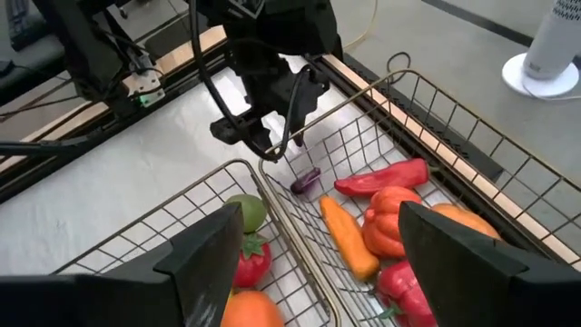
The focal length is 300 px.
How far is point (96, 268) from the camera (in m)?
0.470
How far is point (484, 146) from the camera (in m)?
1.315
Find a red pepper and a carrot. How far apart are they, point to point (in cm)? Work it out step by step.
Red pepper: pixel (406, 173), depth ≈ 38.2 cm
Carrot: pixel (361, 262), depth ≈ 34.9 cm
Gap across the image ≈ 12.1 cm
Depth gap = 38.2 - 34.9 = 3.3 cm
Straight-line distance = √(gap across the image² + depth gap²) = √(12.1² + 3.3²) = 12.5 cm
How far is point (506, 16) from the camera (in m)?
1.711
